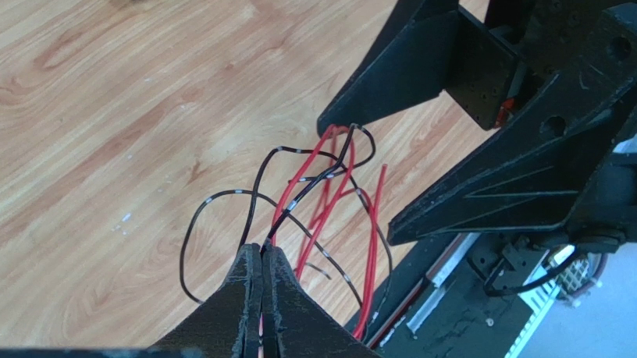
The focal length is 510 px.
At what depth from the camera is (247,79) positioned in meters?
0.498

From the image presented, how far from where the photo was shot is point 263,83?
50.4 centimetres

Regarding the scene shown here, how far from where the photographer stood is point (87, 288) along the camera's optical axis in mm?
396

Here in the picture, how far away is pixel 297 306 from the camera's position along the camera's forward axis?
0.316ft

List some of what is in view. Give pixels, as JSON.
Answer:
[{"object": "cables", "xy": [324, 199]}]

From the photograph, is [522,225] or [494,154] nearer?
[494,154]

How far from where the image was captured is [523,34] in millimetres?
250

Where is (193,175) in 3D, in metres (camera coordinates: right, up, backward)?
(-0.114, 0.003, -0.454)

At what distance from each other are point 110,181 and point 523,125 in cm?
33.9

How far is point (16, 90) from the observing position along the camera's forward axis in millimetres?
403

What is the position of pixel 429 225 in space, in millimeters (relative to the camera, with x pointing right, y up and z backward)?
(48, -20, -227)

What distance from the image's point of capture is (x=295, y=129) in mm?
508

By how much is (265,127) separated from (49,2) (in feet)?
0.736

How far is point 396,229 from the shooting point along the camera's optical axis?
0.224 meters

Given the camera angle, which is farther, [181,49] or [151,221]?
[181,49]

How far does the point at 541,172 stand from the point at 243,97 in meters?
0.323

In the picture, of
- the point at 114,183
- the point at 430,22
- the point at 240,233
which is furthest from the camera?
the point at 240,233

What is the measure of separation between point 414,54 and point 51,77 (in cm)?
32.0
